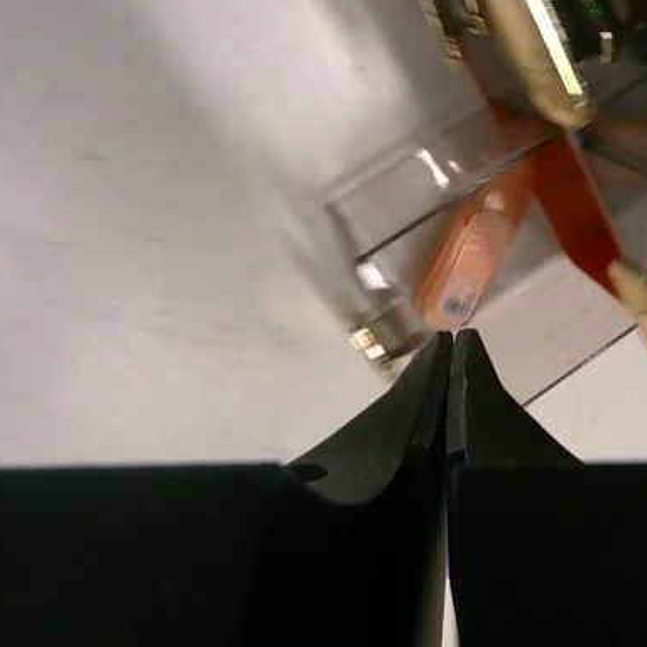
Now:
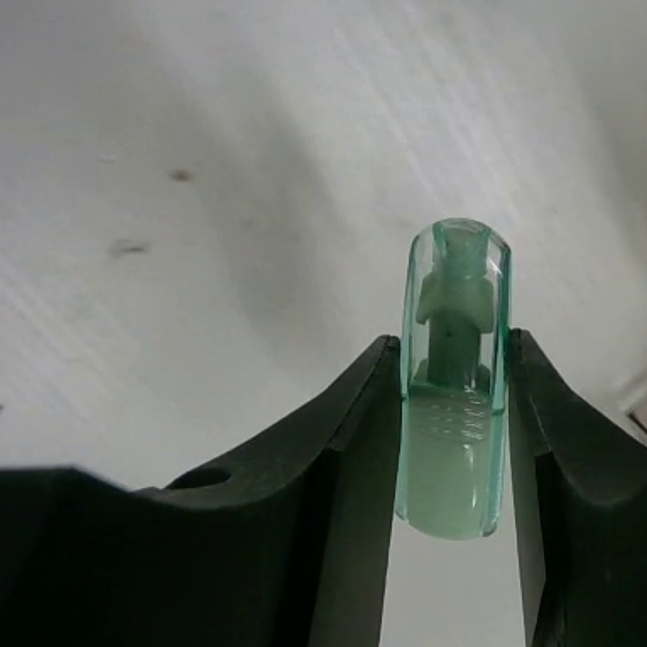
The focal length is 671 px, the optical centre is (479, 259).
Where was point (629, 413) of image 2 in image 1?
[347, 219]
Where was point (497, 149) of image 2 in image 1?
out of view
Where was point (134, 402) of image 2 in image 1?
out of view
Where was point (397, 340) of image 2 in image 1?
on the gripper
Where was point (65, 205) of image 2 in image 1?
out of view
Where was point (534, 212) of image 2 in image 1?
out of view
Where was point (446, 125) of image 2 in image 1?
out of view
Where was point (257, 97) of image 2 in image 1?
out of view
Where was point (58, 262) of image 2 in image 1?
out of view
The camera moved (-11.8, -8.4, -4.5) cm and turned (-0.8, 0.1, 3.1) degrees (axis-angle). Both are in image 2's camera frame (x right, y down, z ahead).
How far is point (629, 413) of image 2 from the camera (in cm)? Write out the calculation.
Same point in image 1: (347, 219)
Lens distortion: small
Corrected for the turn = (347, 219) rotated by (0.8, -0.1, -3.1) degrees = (343, 217)
Disparity in x = 343 − 629 = -286 px
Pixels from centre = 343 − 479 = -136 px
Depth = (focal length × move right − pixels from centre × move ahead) ÷ disparity = (671 × (-11.8) − (-136) × (-4.5)) ÷ (-286) = (-7917.8 − 612) ÷ (-286) = -8529.8 ÷ (-286) = 29.8 cm
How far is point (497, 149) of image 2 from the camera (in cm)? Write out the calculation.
Same point in image 1: out of view, so can't triangulate
Estimated depth ≈ 23.1 cm
